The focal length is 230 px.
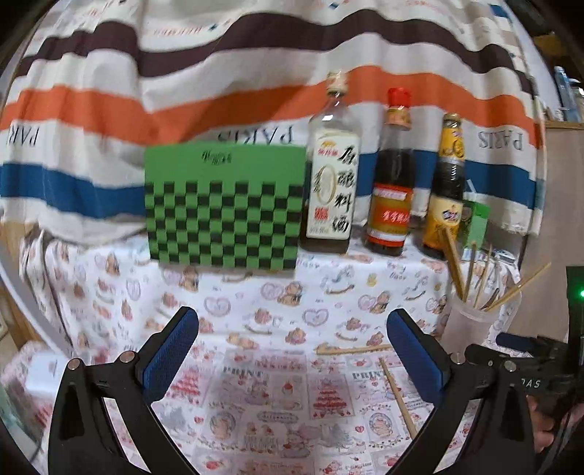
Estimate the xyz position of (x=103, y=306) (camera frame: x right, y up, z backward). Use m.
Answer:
(-0.313, -0.104, -0.267)

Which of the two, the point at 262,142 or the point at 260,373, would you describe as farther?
the point at 262,142

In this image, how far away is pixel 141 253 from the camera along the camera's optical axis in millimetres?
250

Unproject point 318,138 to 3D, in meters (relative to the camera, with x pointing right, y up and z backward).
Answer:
(0.034, 0.131, -0.256)

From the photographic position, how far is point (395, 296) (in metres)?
0.299

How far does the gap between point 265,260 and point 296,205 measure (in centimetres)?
6.8

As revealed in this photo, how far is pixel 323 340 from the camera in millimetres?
310

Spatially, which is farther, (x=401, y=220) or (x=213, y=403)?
(x=401, y=220)

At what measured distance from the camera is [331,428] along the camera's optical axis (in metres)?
0.180

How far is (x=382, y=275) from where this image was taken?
28.4 cm

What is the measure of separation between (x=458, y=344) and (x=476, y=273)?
0.134 metres

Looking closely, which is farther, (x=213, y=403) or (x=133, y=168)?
(x=133, y=168)

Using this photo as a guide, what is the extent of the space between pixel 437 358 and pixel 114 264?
1.182 ft

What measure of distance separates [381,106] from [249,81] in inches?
7.62

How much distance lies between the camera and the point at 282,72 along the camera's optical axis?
0.863ft

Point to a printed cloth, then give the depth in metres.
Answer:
(256, 329), 0.294 metres

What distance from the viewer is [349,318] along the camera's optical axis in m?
0.302

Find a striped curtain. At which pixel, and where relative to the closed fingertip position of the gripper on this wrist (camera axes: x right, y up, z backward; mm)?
(219, 91), offset (-94, 236, -107)

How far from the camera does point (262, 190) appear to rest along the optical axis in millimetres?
216
